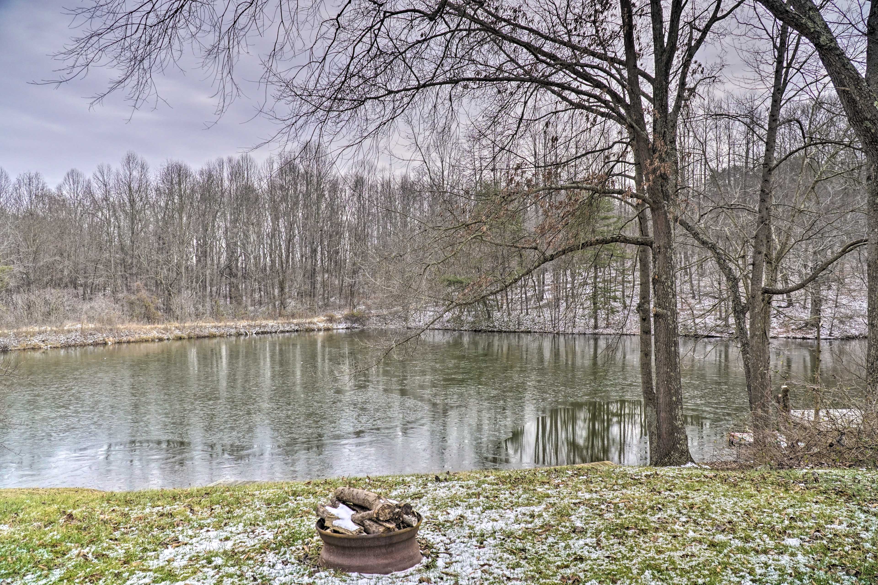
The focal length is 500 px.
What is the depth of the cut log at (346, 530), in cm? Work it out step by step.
Edge pixels: (324, 523), (365, 533)
True size ≈ 28.4 cm
Size in the image = √((365 - 324)² + (533 - 523)²) = 42 px
Depth = focal length · true size / size in the image = 500 · 28.4 / 42 = 338.1 cm
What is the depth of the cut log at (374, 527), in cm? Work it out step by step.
Edge pixels: (363, 528), (392, 528)
True size ≈ 19.9 cm
Size in the image = 392 - 363 = 29 px
Depth = focal length · true size / size in the image = 500 · 19.9 / 29 = 343.1 cm
